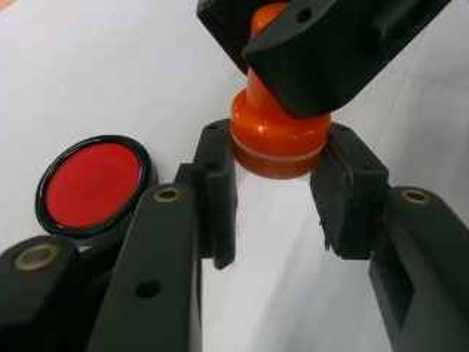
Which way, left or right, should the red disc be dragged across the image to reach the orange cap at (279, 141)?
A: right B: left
A
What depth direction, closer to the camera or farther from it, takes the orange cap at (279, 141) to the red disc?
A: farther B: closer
A
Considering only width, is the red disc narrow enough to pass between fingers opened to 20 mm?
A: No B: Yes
A
